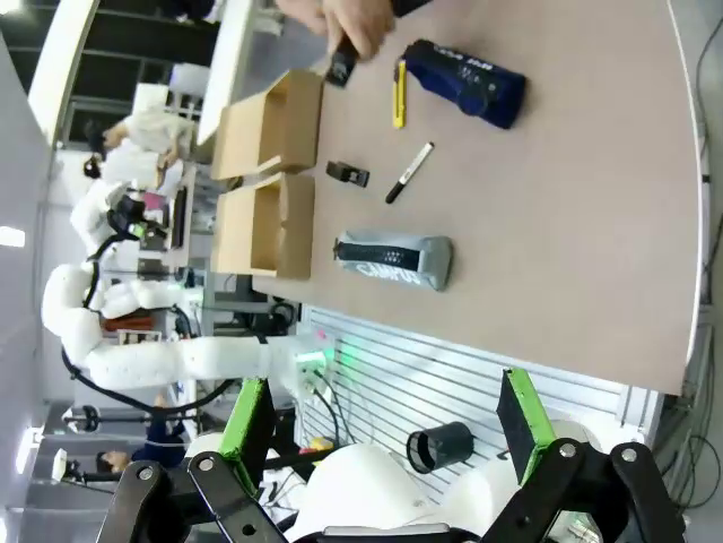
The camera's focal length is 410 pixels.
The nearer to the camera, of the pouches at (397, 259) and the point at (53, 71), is the pouches at (397, 259).
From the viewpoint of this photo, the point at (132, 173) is three hundred sixty-eight centimetres away.
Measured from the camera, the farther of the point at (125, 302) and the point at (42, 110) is the point at (42, 110).
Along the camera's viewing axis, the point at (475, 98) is forty-six centimetres out.
